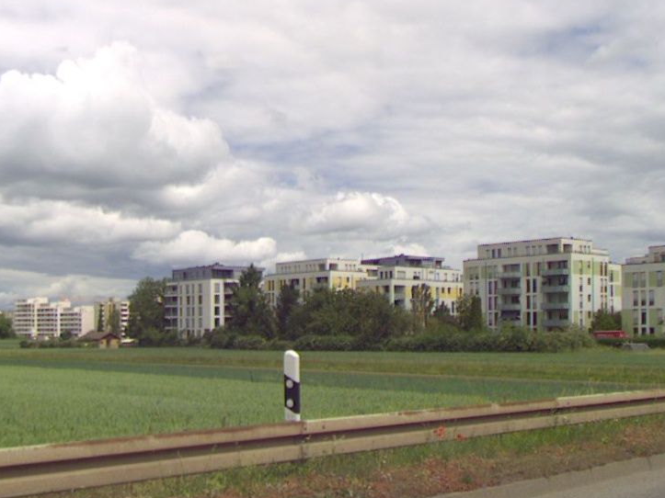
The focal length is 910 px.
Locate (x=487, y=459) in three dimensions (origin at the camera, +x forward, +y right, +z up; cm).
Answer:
(816, 133, -179)

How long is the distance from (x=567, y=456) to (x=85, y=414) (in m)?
15.8

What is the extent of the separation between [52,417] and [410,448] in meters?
15.4

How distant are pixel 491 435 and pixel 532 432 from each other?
85 cm

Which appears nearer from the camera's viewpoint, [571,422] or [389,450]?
[389,450]

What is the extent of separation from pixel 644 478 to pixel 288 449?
3834 mm

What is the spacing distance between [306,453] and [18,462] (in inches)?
308

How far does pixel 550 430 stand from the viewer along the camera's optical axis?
964cm

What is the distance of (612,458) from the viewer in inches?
364

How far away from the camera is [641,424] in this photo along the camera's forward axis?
10645mm

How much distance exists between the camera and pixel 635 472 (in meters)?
9.37

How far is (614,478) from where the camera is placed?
29.4 ft

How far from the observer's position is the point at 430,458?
25.9ft

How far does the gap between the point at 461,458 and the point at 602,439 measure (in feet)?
7.48

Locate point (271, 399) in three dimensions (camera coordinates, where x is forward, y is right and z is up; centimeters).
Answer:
(2961, -204, -474)

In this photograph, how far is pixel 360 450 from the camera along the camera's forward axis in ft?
26.2

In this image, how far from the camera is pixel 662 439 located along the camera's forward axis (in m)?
10.3

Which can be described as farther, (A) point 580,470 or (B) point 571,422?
(B) point 571,422

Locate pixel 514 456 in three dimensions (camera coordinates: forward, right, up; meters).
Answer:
(8.35, 1.59, -1.79)

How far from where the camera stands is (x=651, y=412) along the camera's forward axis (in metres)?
11.7
